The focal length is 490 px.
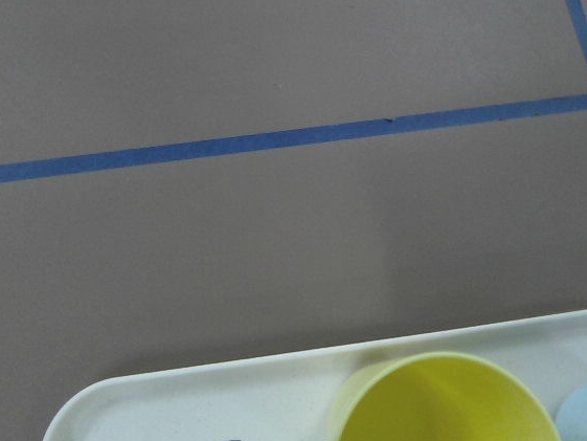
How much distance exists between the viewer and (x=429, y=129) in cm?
27.7

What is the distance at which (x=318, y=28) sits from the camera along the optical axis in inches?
11.35

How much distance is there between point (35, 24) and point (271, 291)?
0.205 m

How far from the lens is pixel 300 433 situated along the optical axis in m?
0.234

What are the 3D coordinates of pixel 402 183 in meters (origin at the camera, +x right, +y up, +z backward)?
(0.060, 0.020, -0.268)

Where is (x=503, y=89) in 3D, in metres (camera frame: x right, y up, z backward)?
(0.125, 0.078, -0.286)

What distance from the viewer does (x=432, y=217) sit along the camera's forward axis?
0.265m

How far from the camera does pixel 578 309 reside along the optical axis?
0.257m

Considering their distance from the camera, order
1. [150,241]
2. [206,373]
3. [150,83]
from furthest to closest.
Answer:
[150,83]
[150,241]
[206,373]

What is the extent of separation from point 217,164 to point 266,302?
79mm

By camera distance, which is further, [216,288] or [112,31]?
[112,31]

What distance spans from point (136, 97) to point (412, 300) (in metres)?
0.187

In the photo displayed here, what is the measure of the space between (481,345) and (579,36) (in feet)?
0.664

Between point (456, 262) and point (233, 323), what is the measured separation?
0.121 meters

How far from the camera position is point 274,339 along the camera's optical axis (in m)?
0.245

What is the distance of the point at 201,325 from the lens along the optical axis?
24.5cm

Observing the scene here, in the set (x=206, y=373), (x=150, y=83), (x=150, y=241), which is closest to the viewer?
(x=206, y=373)

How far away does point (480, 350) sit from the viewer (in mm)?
247

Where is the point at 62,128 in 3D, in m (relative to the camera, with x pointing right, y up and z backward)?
(-0.126, 0.050, -0.265)

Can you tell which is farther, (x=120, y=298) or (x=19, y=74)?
(x=19, y=74)

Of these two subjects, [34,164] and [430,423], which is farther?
[34,164]

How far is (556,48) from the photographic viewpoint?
0.966ft

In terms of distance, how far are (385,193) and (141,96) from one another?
146 millimetres
